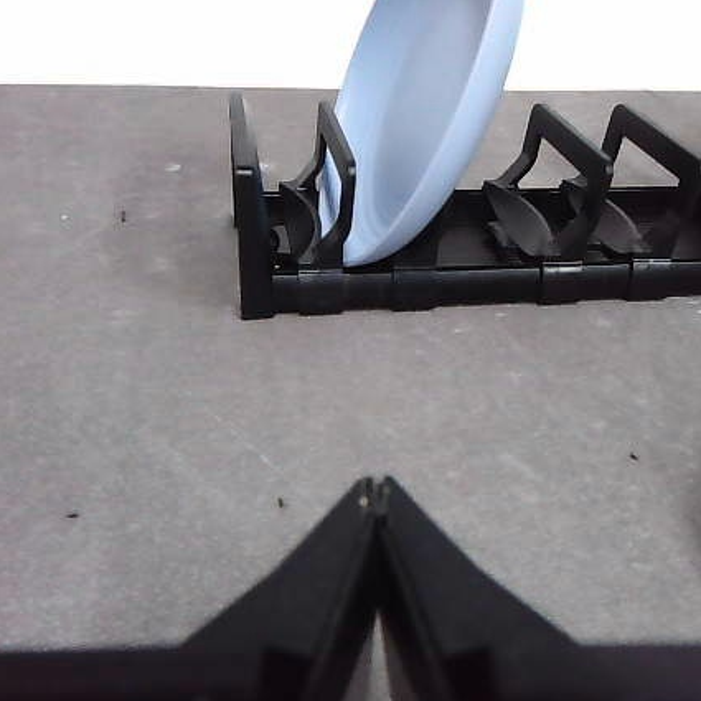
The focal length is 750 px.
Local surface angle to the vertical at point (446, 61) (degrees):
19
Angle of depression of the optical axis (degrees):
35
